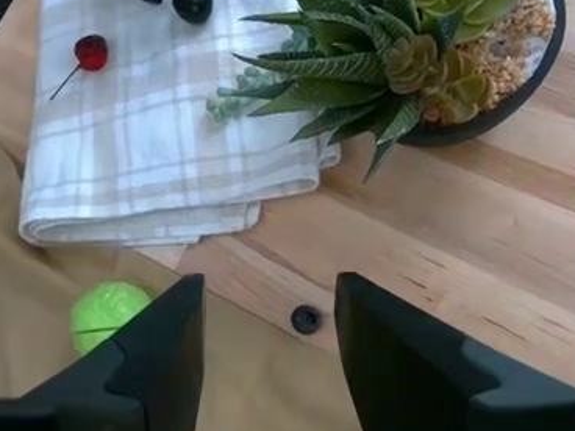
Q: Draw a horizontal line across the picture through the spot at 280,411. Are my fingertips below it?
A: No.
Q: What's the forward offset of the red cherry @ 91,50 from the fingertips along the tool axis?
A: 256 mm.
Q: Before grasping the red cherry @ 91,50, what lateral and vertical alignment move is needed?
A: Left by 100 mm, then up by 35 mm.
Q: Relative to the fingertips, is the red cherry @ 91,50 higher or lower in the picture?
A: Higher.
